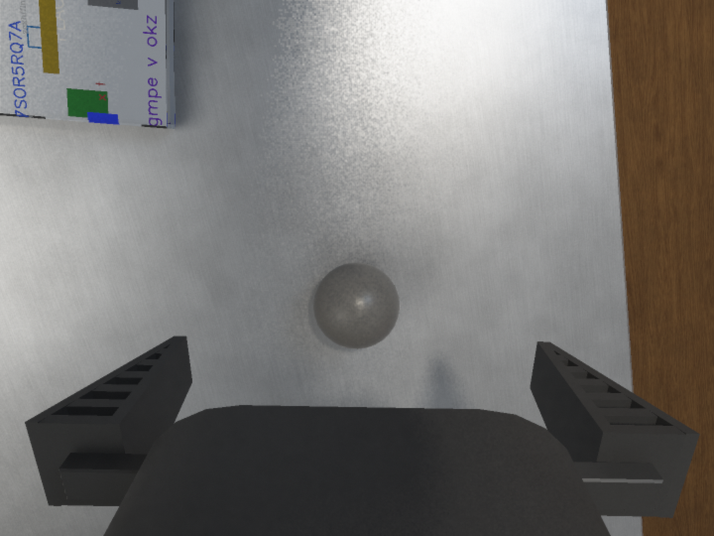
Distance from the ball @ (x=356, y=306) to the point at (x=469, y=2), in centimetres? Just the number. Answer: 15.3
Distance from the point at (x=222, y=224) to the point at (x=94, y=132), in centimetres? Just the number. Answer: 7.4
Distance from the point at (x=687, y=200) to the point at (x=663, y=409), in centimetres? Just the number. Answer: 49.9
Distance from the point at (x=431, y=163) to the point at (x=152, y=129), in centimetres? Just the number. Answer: 13.9
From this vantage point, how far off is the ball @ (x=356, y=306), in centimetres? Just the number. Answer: 23.8
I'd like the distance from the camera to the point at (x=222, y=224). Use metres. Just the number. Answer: 0.267
